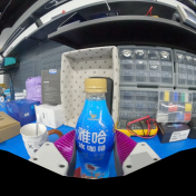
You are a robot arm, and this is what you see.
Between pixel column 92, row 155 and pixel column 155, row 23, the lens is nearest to pixel column 92, row 155.
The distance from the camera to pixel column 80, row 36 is 41 centimeters.
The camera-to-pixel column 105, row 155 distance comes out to 11 centimeters.
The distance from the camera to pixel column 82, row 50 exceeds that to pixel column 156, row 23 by 14 centimeters.
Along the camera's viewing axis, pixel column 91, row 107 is 11 centimeters out.
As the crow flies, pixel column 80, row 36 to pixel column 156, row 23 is 36 centimeters.
